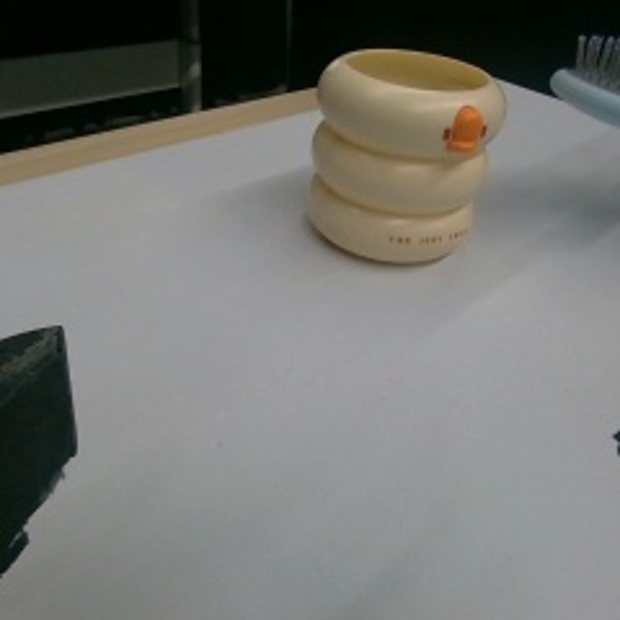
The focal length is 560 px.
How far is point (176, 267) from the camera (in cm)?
31.1
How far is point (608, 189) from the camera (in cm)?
45.2
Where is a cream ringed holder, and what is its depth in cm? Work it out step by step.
Position in the image: (404, 96)
Endpoints: (317, 95), (505, 112)
Apparent size = √((505 - 317)² + (112 - 95)²) = 189 px
Actual size ≈ 9.8 cm
Distance = focal length × actual size / apparent size = 560 × 9.8 / 189 = 29.0 cm
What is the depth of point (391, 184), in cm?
29.4
